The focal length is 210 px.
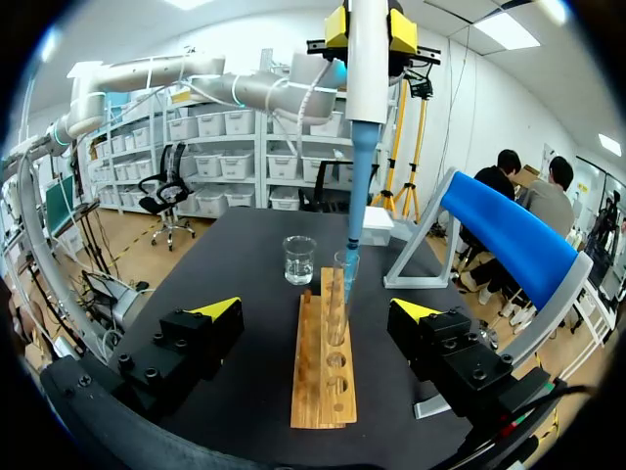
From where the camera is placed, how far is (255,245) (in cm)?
52.7

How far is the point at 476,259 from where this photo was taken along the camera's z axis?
1789mm

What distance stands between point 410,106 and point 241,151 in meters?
1.923

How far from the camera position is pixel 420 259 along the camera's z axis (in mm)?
509

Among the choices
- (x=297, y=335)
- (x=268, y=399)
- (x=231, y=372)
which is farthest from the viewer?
(x=297, y=335)

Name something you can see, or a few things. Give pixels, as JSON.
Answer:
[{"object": "clear glass test tube", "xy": [340, 295]}]

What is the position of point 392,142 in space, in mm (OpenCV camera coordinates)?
(685, -788, 1669)

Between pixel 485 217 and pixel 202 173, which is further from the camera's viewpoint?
pixel 202 173

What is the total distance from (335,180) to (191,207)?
1.619m

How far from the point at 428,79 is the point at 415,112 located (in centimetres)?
60.8

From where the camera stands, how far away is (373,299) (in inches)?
15.22

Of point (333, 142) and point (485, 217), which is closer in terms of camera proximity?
point (485, 217)

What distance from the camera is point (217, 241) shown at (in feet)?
1.726

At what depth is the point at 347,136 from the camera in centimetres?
176.4

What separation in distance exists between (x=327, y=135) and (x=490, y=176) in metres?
1.394

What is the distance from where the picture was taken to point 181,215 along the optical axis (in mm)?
2184

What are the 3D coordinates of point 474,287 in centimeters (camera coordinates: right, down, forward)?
(139.5, 51.1, 138.1)

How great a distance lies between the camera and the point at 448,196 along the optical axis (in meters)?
0.297
